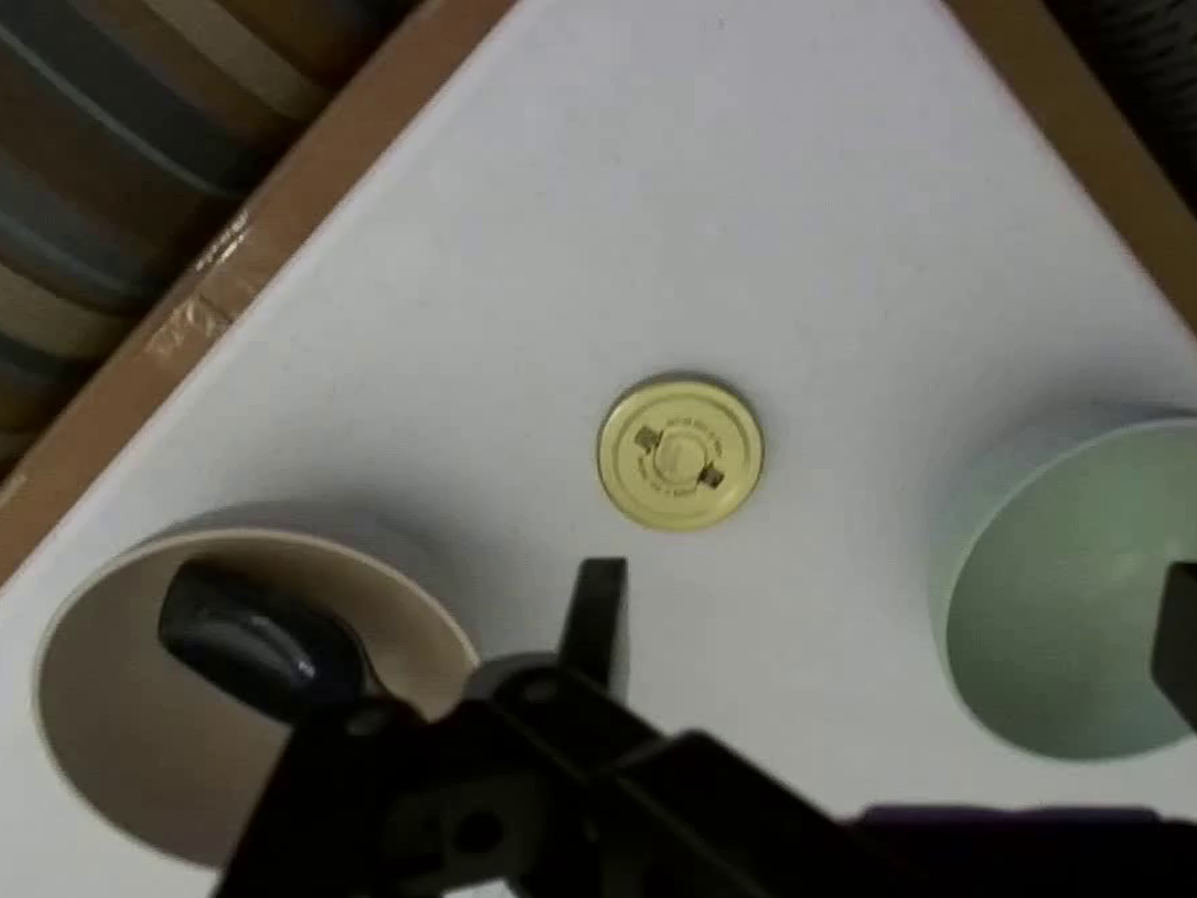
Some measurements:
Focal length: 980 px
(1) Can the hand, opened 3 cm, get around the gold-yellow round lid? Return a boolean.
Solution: false
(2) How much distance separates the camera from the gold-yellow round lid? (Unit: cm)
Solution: 39
